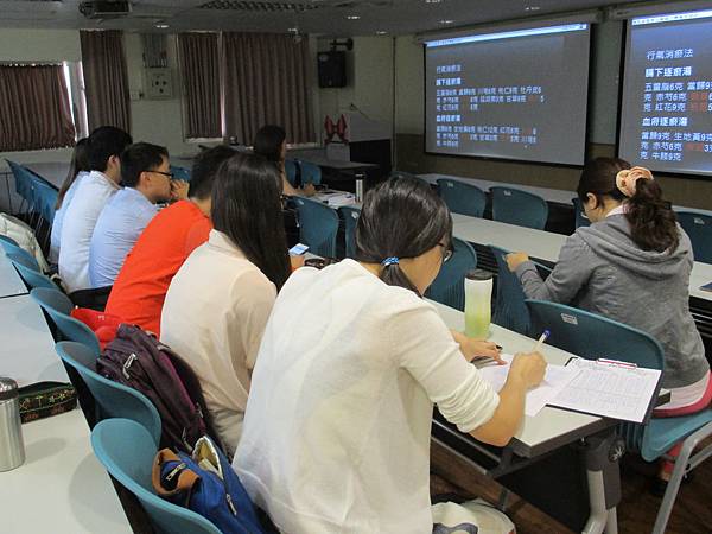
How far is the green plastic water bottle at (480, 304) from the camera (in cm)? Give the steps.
Edge pixels: (478, 269), (478, 338)
Real size ≈ 21.1 cm
Apparent size = 338 - 269 = 69 px
Focal length ≈ 660 px
Distance from the camera = focal length * real size / apparent size = 660 * 21.1 / 69 = 201.8 cm
